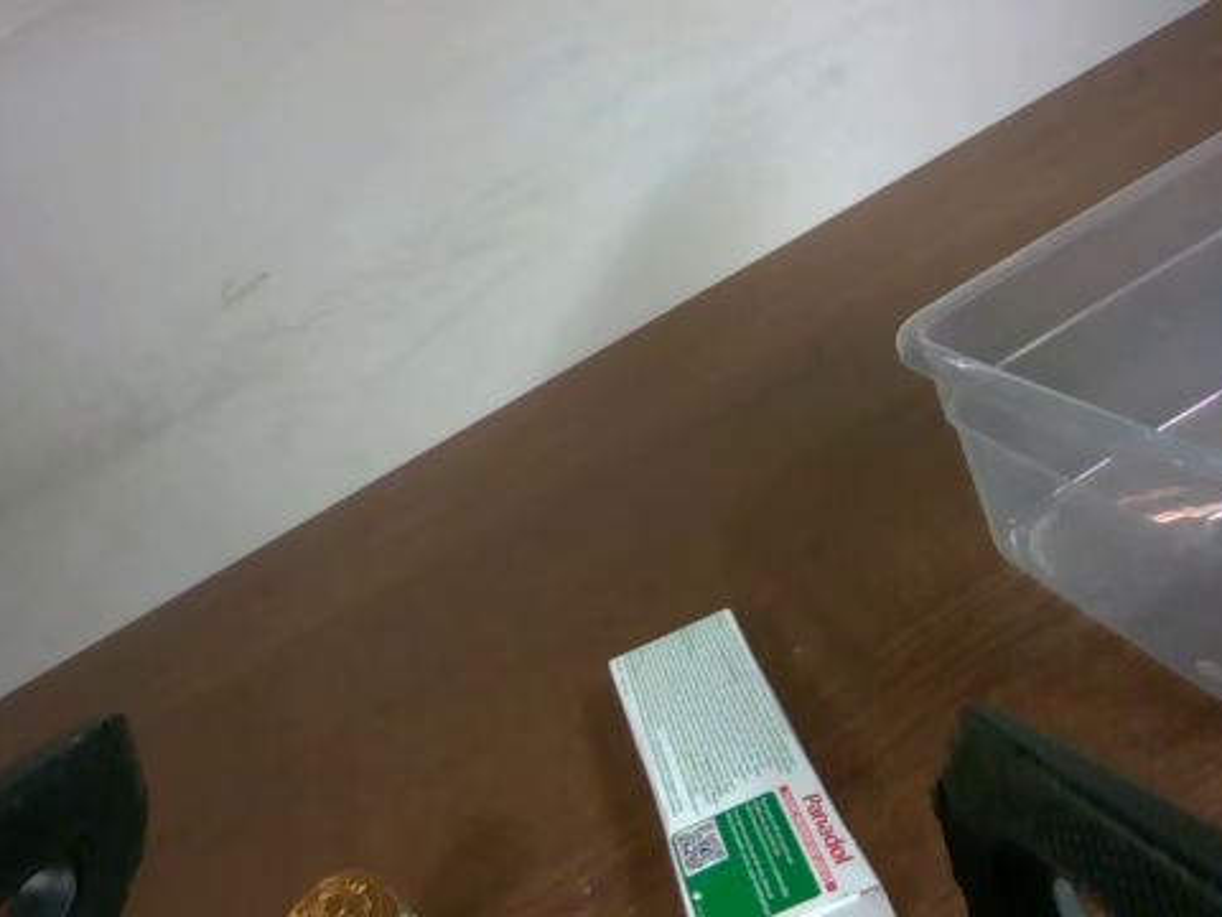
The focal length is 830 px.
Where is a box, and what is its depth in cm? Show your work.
Location: (759, 839)
Edges: (664, 827), (808, 761)
Apparent size = √((808 − 664)² + (827 − 761)²) = 158 px
Real size ≈ 4.8 cm
Distance from the camera = focal length × real size ÷ apparent size = 830 × 4.8 ÷ 158 = 25.2 cm
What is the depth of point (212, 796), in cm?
41.5
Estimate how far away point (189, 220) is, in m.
0.539
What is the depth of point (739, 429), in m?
0.465
